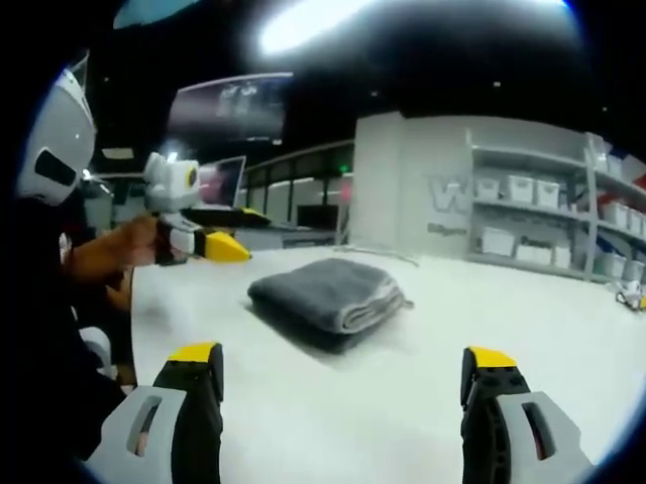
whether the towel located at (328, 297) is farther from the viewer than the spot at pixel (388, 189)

No.

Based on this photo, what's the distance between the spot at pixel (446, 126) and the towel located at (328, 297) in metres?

3.24 meters.

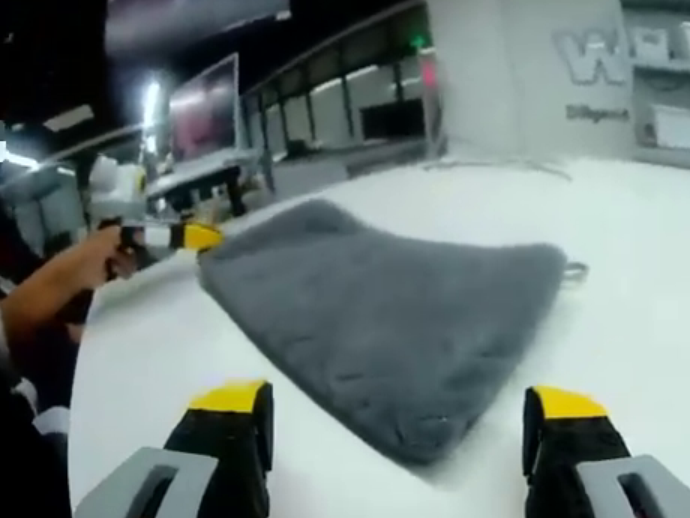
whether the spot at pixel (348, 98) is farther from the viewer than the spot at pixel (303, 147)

Yes.

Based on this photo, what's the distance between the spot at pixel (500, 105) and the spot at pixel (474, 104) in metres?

0.27 meters.

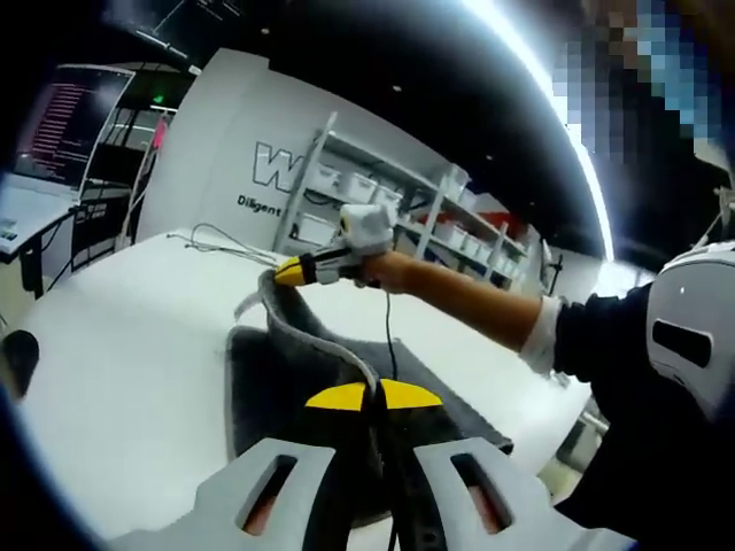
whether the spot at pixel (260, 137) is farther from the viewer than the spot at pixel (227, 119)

Yes.

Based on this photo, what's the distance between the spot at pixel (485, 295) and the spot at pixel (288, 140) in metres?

2.81 meters.

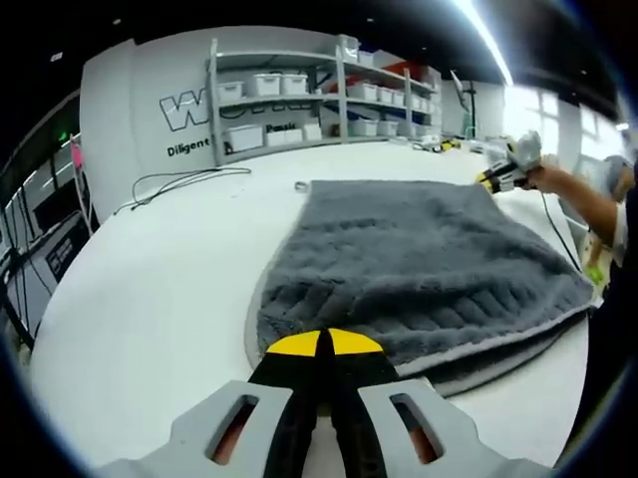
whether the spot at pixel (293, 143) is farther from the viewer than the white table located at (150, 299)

Yes.

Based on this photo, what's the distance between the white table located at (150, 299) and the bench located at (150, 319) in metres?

0.03 meters.

